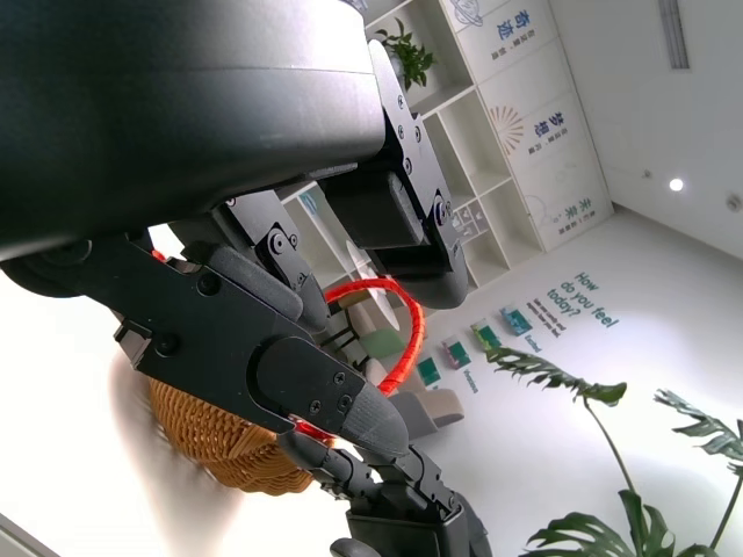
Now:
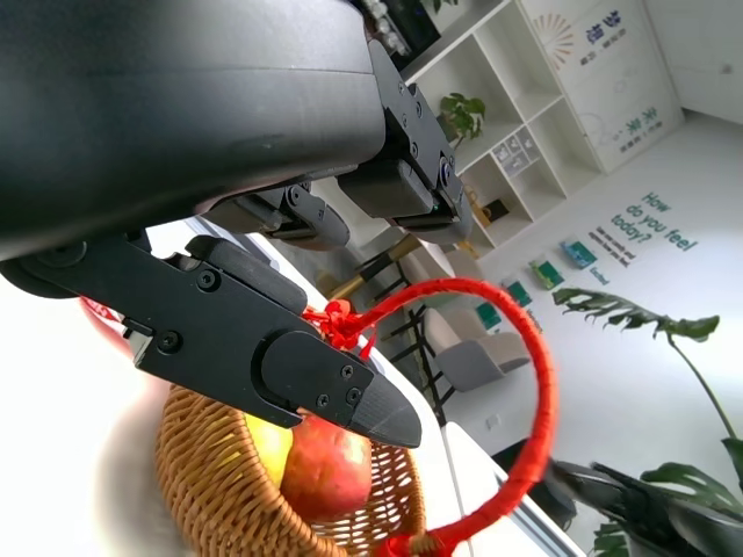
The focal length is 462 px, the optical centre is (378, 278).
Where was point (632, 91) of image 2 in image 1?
[571, 181]
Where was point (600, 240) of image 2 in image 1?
[536, 311]
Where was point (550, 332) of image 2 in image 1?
[483, 392]
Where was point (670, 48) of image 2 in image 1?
[603, 150]
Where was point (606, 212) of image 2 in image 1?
[543, 286]
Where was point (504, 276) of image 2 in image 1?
[447, 336]
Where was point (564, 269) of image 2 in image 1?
[502, 335]
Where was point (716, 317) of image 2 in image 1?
[624, 383]
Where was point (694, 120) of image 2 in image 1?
[622, 214]
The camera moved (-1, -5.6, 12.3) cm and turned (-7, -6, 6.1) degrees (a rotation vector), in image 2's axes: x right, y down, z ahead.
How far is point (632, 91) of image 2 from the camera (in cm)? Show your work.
Same point in image 1: (571, 181)
Lens distortion: small
Without the rotation = (571, 181) rotated by (7, 6, -6.1) degrees = (624, 89)
Shift in x = 624 - 632 = -8 px, too small to triangulate
Depth: about 337.5 cm
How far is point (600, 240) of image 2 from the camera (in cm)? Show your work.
Same point in image 1: (536, 311)
Lens distortion: small
Without the rotation = (536, 311) rotated by (7, 6, -6.1) degrees = (592, 234)
Shift in x = 592 - 600 = -8 px, too small to triangulate
Depth: about 333.8 cm
